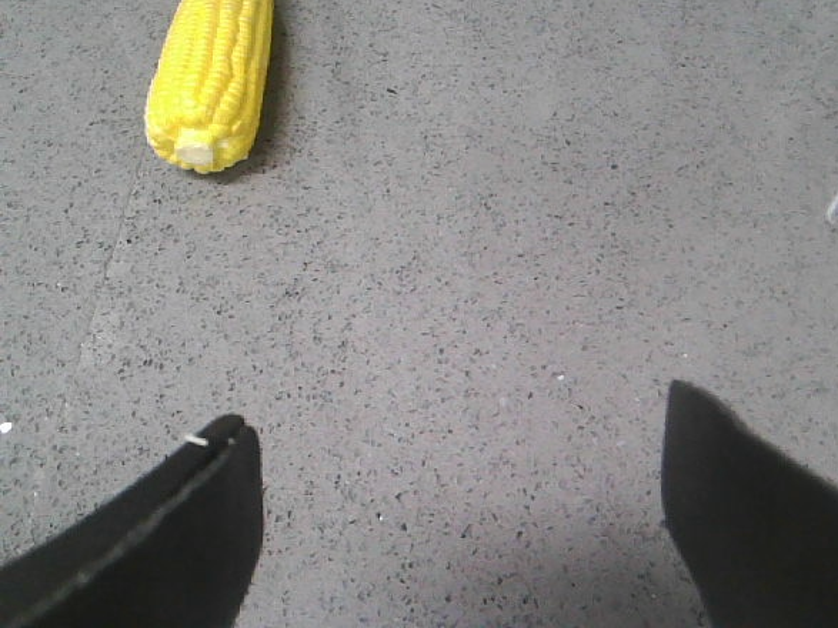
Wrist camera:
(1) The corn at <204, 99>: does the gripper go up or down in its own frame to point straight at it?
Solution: It's up in the gripper's frame.
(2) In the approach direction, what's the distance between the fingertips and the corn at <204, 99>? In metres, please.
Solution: Still 0.224 metres.
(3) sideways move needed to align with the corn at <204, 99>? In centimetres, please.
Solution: About 11.5 centimetres to the left, I think.
